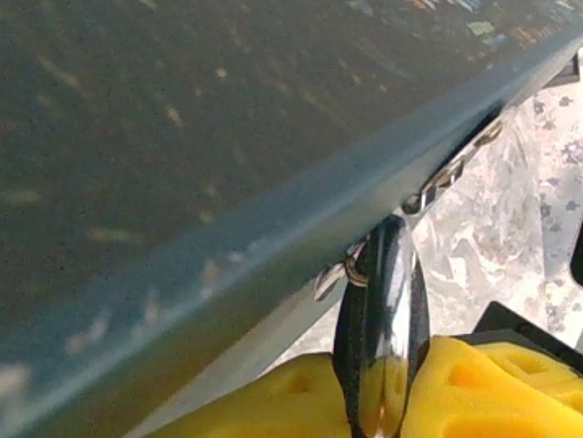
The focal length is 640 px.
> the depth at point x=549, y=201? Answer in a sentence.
It's about 0.697 m away.
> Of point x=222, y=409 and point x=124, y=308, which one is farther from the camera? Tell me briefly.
Probably point x=222, y=409.
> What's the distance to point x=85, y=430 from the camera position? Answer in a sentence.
The camera is 0.052 m from point x=85, y=430.
